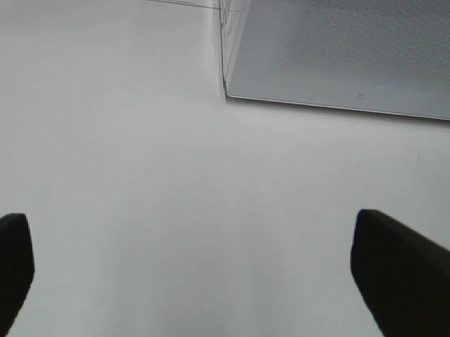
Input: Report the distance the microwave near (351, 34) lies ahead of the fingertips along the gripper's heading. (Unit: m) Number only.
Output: 0.357
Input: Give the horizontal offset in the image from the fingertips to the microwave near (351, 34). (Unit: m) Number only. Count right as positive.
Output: 0.183
